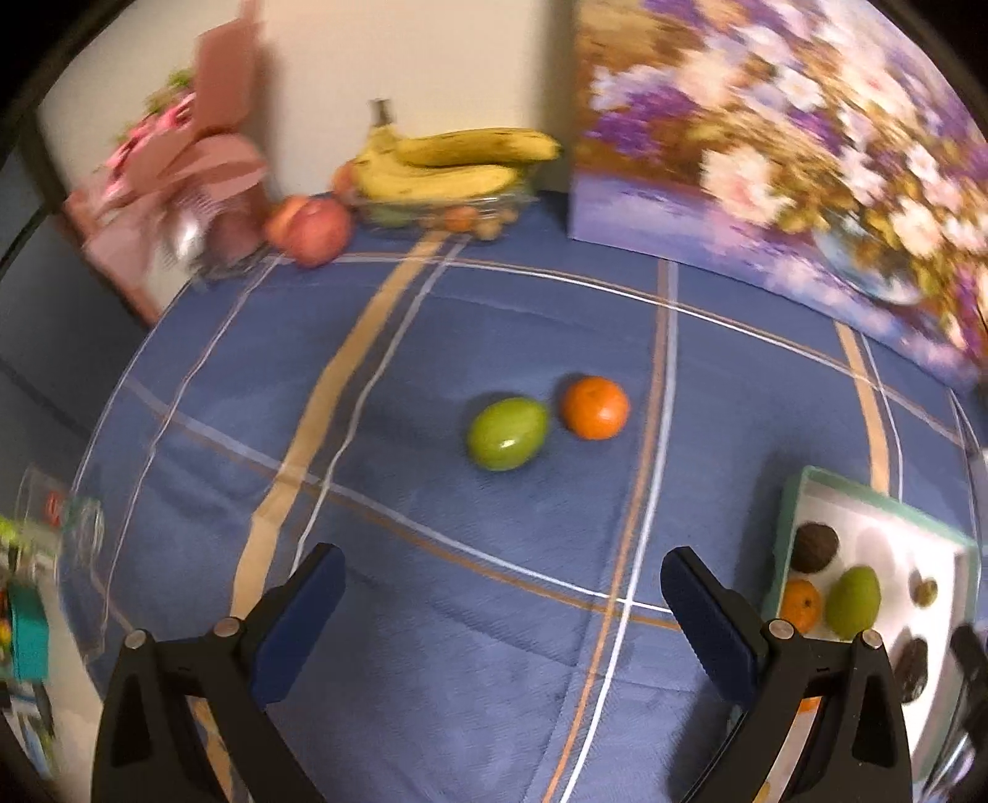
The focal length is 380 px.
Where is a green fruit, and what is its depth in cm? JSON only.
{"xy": [506, 436], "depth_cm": 20.8}
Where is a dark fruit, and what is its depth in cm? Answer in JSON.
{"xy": [814, 547], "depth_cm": 15.6}
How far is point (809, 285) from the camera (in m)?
0.254
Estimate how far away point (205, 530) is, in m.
0.222
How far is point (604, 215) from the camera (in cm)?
29.4
